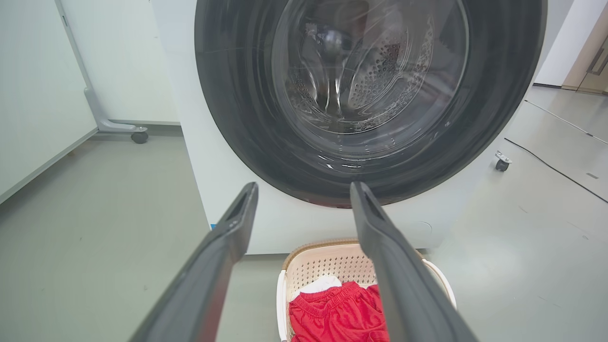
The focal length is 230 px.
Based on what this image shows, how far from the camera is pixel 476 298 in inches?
21.44

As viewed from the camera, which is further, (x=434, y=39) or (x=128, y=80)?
(x=128, y=80)

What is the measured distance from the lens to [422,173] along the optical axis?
17.68 inches

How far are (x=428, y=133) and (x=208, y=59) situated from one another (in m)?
0.388

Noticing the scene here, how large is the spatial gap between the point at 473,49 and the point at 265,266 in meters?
0.601

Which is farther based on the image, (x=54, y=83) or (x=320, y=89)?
(x=54, y=83)

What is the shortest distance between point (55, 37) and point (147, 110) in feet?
1.089

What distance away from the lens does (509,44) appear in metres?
0.325

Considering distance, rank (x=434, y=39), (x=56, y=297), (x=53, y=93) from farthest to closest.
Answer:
(x=53, y=93), (x=56, y=297), (x=434, y=39)

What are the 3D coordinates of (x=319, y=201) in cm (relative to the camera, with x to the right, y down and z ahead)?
(3.2, 4.0, 49.4)

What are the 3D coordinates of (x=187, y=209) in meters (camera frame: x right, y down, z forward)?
(-0.347, 0.079, 0.685)

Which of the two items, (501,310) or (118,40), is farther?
(118,40)

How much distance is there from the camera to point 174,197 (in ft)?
2.337

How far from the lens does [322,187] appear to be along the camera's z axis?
0.473 m

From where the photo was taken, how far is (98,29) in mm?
724

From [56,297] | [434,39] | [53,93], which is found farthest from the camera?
[53,93]

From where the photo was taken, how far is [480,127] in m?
0.396

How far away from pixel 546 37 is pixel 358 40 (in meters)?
0.287

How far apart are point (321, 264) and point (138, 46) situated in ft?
3.010

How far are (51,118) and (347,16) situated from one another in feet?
3.180

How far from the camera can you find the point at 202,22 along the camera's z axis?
305 millimetres

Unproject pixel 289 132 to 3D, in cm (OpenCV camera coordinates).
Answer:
(-2.9, -9.4, 43.5)

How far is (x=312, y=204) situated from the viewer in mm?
524
